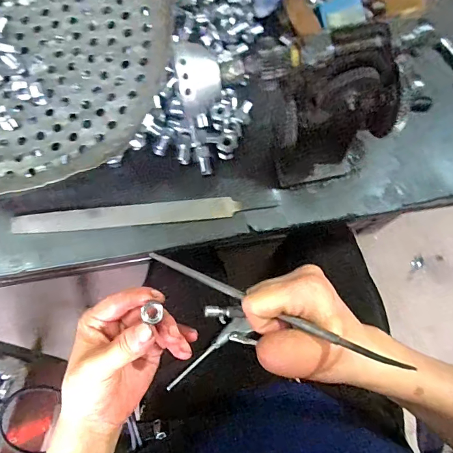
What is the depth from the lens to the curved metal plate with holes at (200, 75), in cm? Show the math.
Edges: (181, 42), (196, 117)
Physical span across the line of sight ≈ 5.6 cm
Apparent span = √((196 - 181)² + (117 - 42)²) = 76 px
Focal length ≈ 390 px
Depth = focal length · physical span / apparent span = 390 · 5.6 / 76 = 28.7 cm
